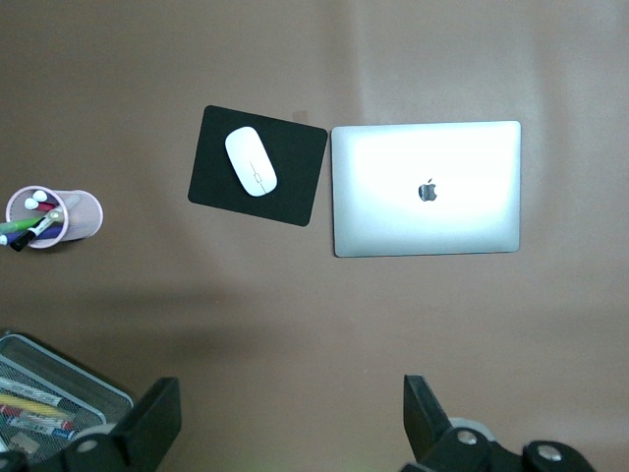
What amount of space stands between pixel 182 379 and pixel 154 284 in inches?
6.85

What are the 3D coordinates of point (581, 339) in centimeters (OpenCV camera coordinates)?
(44.8, 16.9, 64.1)

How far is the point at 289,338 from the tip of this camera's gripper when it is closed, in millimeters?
506

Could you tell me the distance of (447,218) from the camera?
0.624 m

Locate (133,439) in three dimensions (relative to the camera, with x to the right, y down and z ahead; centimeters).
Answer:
(-5.6, 6.0, 11.4)

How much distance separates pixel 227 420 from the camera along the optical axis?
0.674 meters

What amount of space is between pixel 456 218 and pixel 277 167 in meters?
0.306

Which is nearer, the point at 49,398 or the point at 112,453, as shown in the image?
the point at 112,453

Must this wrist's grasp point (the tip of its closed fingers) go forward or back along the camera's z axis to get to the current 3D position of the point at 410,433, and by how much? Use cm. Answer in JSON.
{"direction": "back", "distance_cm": 2.6}

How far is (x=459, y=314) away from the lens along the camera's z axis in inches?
25.33

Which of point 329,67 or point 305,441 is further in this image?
point 305,441

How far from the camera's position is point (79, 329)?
66.7cm

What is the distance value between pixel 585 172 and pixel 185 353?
738 mm

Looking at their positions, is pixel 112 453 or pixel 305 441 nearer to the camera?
pixel 112 453

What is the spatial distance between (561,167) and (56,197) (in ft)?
2.561

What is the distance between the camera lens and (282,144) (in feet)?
2.049

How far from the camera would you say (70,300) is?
2.173 ft

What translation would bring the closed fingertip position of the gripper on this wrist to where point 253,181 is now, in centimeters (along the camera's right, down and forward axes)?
(-9.3, -15.7, 44.9)

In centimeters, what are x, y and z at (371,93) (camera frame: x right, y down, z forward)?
(8.8, -23.7, 61.5)

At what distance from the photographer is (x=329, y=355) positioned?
2.156 ft

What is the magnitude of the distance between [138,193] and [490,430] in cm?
73.3

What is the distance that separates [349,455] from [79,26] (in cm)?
86.1

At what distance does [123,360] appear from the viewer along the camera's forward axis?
669mm

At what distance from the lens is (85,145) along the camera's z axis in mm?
636

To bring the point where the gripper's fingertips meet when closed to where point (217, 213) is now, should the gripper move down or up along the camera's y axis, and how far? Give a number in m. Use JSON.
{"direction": "up", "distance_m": 0.107}
